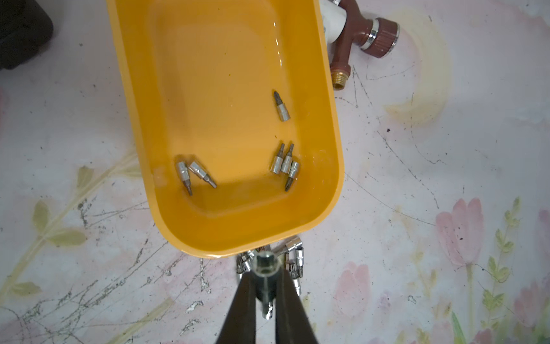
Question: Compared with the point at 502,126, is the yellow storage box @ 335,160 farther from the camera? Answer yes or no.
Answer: no

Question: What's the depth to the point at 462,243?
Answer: 356 millimeters, roughly.

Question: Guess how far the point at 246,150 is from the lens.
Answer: Roughly 235 millimeters from the viewpoint.

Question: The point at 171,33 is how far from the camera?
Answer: 202 millimeters from the camera.

